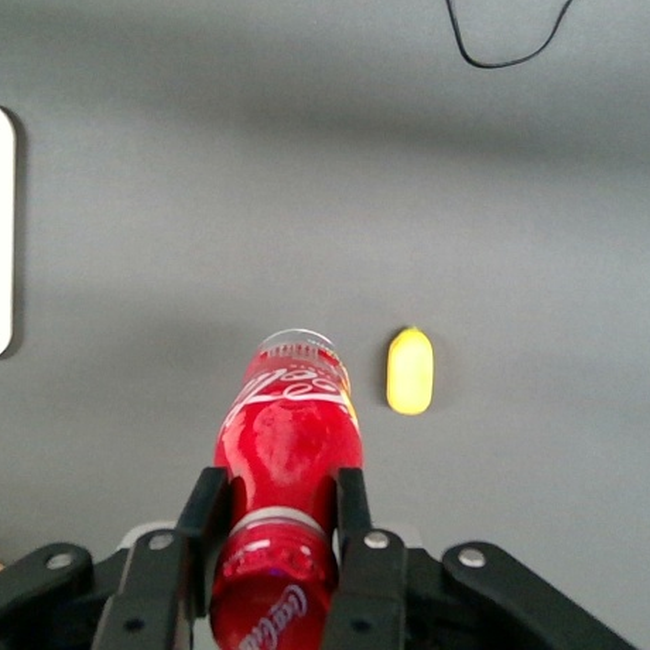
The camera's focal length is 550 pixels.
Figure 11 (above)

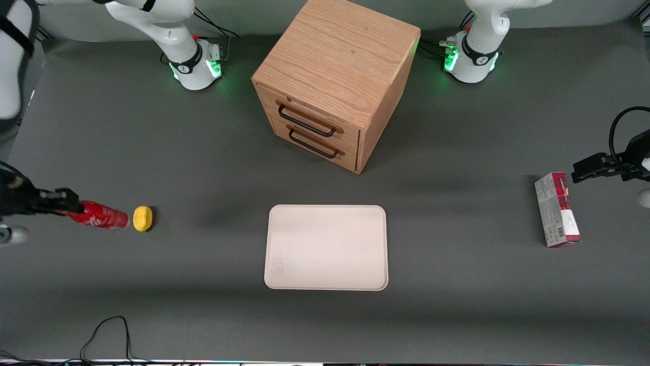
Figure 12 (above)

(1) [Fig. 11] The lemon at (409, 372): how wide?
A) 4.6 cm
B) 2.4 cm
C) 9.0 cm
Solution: A
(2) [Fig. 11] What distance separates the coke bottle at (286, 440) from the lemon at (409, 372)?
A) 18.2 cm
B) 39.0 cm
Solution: B
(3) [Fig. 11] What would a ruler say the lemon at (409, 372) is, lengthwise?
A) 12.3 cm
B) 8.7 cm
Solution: B
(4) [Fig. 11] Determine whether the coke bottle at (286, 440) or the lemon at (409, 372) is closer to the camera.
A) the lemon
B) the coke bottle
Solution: B
